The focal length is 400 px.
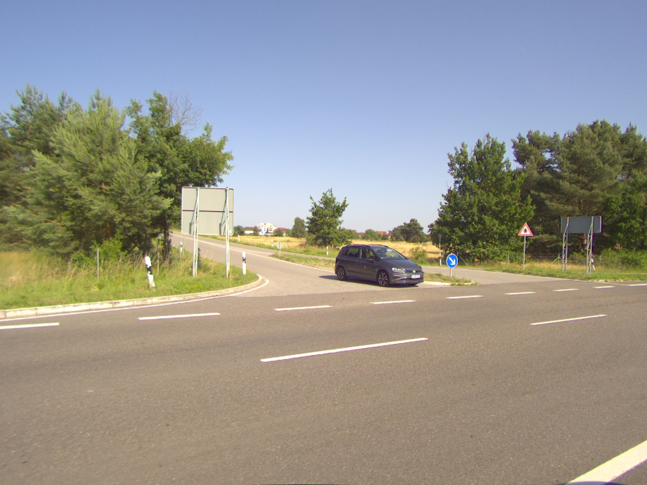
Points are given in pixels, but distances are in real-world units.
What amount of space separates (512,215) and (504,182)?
2.87 metres

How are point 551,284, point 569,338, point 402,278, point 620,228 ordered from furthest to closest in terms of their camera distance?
point 620,228, point 551,284, point 402,278, point 569,338

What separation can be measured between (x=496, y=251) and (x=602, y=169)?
1450 centimetres

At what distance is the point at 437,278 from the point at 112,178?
13312 mm

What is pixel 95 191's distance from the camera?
14825 millimetres

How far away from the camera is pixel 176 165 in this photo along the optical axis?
56.5 ft

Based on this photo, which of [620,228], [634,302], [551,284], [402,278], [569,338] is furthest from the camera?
[620,228]

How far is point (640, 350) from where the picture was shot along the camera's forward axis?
6210mm

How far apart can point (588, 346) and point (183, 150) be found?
17543mm

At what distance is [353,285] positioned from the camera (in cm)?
1454

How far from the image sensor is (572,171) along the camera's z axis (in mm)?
40948

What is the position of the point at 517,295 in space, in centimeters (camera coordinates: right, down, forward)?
(612, 161, 1285)

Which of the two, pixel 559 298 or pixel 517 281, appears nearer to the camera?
pixel 559 298

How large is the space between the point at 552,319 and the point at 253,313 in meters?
6.31

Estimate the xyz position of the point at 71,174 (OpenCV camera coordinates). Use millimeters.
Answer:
(-8957, -2316, 13741)

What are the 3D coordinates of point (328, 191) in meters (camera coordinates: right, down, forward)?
(0.58, -5.65, 46.43)

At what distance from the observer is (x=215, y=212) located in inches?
600

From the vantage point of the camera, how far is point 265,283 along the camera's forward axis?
14.8 metres

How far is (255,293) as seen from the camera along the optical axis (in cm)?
1212

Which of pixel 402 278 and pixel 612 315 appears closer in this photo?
pixel 612 315

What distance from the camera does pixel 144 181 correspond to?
15379mm

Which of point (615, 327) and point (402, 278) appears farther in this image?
point (402, 278)

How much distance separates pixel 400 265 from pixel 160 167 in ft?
37.7
